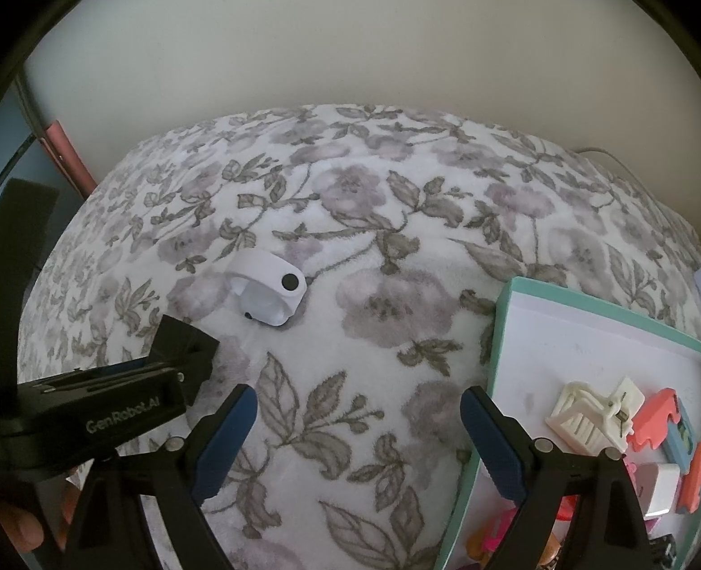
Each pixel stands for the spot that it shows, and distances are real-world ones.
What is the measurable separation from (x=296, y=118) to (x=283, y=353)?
0.340 metres

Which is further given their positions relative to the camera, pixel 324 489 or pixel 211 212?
pixel 211 212

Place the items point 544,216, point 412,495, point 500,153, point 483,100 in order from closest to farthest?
point 412,495 < point 544,216 < point 500,153 < point 483,100

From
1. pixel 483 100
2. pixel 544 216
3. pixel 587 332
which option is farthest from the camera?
pixel 483 100

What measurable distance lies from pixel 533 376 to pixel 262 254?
17.7cm

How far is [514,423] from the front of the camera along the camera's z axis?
0.073 m

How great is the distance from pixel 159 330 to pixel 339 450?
143 millimetres

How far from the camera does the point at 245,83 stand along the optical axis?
38.4cm

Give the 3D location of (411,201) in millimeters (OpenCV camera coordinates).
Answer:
(50, -70, 220)

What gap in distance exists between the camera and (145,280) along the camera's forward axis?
22.5 centimetres

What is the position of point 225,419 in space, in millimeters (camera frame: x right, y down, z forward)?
(-43, 44, 79)

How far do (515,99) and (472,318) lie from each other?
0.336m

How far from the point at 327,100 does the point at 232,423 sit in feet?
1.500

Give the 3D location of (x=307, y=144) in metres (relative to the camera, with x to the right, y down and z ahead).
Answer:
(-0.051, -0.167, 0.297)

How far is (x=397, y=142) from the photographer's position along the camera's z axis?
27.3cm

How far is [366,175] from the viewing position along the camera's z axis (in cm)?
24.6

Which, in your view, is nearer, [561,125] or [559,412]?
[559,412]

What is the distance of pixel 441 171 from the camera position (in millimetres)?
238

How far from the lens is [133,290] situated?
0.222 m

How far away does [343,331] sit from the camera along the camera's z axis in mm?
170

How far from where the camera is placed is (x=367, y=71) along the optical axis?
0.321 metres

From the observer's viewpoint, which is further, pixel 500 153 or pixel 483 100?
pixel 483 100

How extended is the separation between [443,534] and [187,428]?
0.574ft
